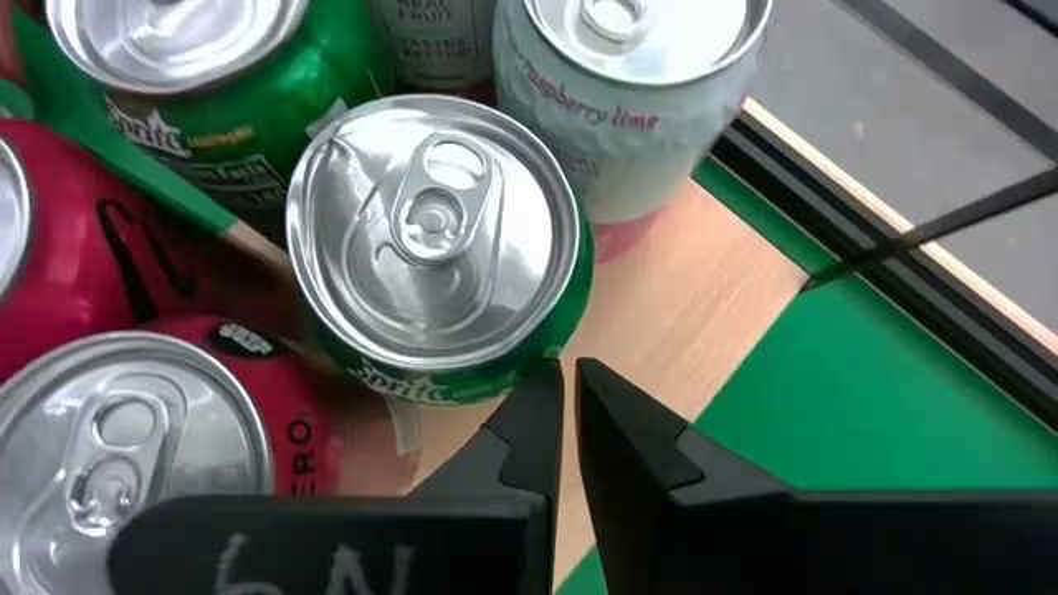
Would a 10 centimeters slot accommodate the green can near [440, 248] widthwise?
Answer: yes
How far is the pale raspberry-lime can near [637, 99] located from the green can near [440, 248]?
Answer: 5 centimeters
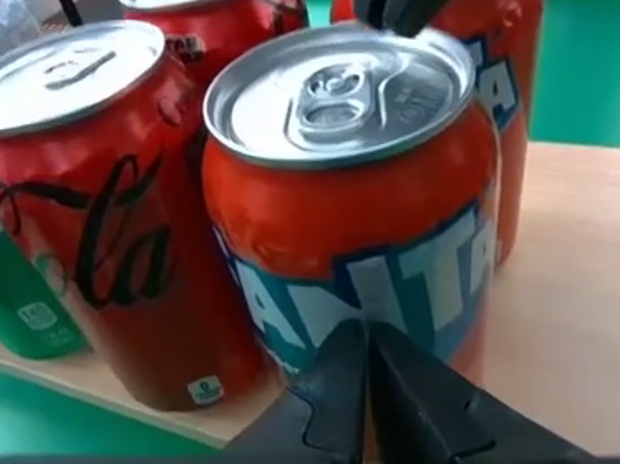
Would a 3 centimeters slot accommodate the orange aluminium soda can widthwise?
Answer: no
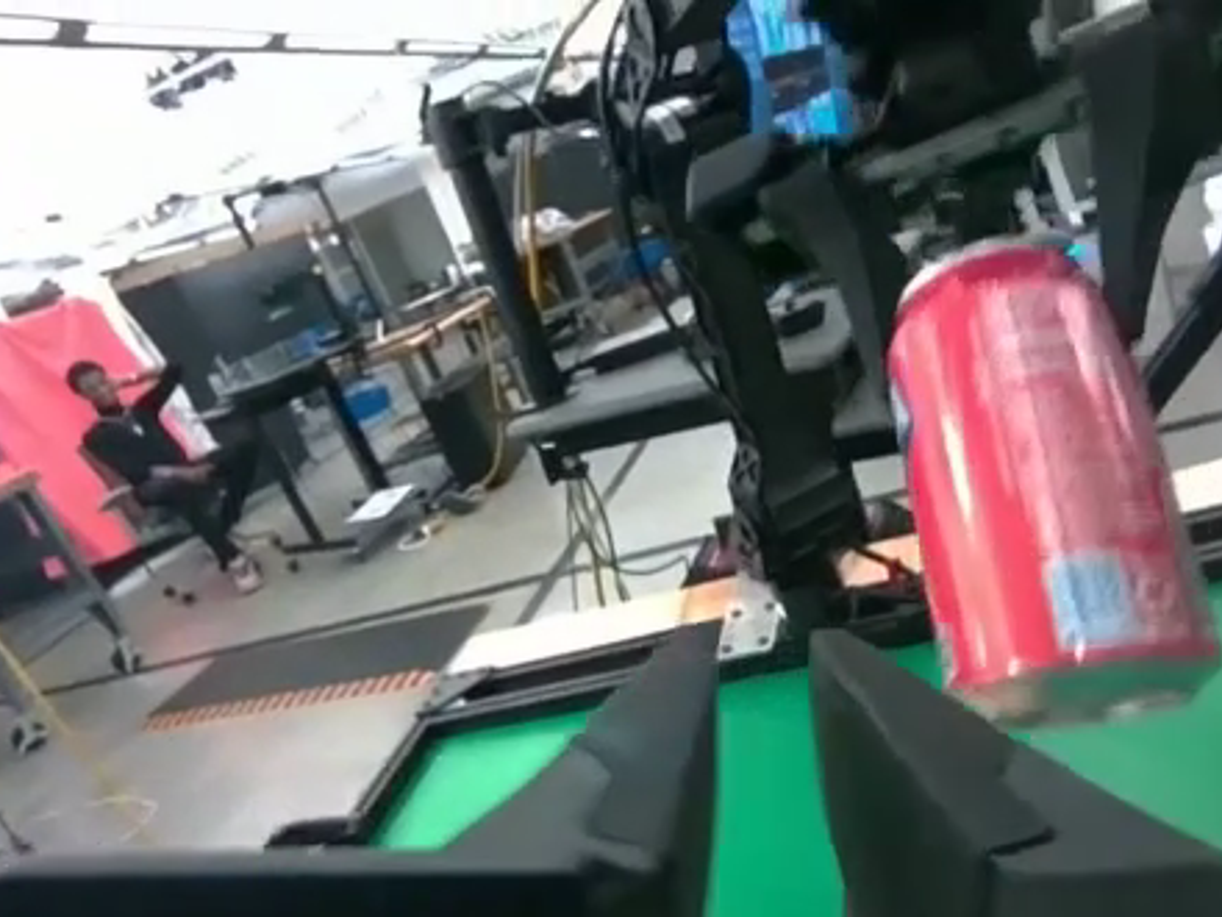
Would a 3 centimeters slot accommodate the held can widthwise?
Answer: no
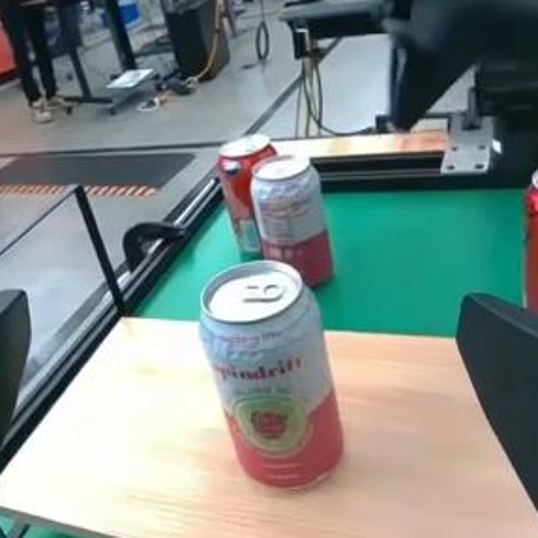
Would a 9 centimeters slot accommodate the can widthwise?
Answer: yes
